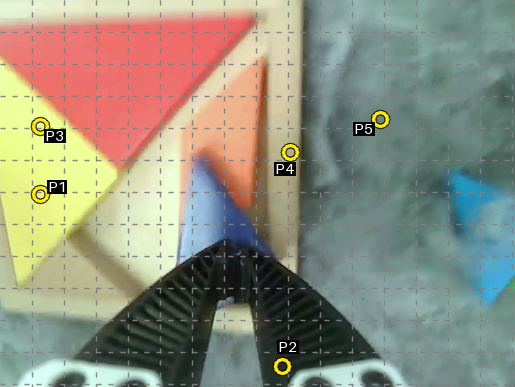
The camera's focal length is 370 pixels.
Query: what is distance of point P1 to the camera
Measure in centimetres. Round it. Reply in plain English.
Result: In this image, the depth of point P1 is roughly 14 centimeters.
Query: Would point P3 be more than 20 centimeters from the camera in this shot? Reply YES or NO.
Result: NO.
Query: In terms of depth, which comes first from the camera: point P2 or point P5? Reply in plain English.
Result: Of point P2 and point P5, nearest the camera position is point P2.
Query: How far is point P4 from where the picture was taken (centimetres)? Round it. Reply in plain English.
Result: Point P4 lies at roughly 12 centimeters from the camera.
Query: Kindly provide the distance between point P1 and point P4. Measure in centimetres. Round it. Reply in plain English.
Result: Point P1 and point P4 sit about 9 centimeters from each other.
